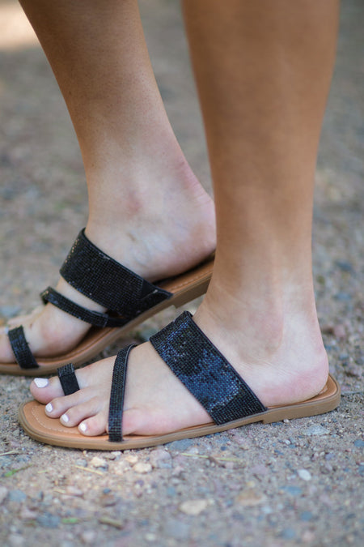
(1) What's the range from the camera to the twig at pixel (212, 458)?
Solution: About 58.9 cm.
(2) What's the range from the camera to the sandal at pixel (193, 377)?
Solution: About 60.5 cm.
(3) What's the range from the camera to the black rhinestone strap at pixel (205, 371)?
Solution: About 60.3 cm.
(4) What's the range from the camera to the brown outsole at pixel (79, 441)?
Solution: About 59.7 cm.
